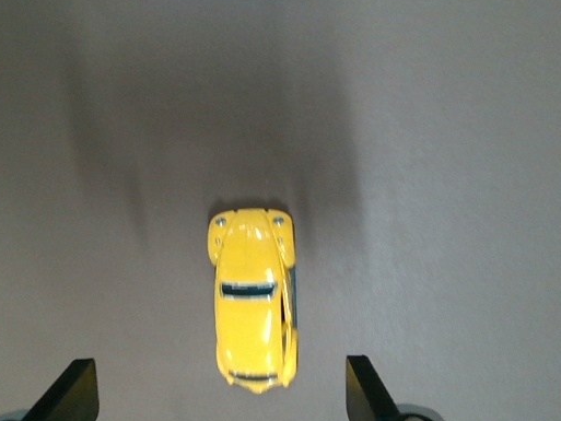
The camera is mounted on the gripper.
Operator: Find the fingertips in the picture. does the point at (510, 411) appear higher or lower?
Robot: Lower.
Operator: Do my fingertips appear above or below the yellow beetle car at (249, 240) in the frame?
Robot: Below.
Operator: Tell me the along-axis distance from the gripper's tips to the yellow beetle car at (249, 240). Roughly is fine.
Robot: 2 in.
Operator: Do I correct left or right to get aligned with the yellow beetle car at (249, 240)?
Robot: Right.
